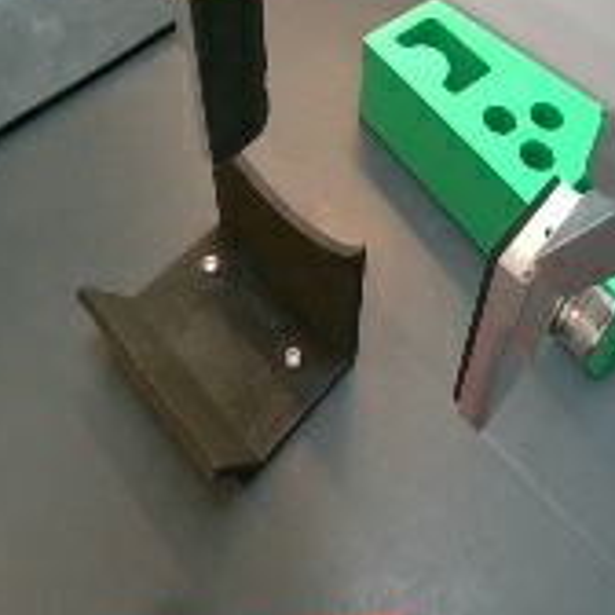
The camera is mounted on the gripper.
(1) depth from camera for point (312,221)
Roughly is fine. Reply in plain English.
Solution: It's roughly 16 inches from the lens.
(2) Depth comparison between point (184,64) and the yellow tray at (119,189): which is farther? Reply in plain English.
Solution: This photo doesn't show any yellow tray.
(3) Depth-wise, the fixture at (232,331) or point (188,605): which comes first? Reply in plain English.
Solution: Should be point (188,605).
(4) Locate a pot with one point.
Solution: I can't tell, because I don't see any pot.
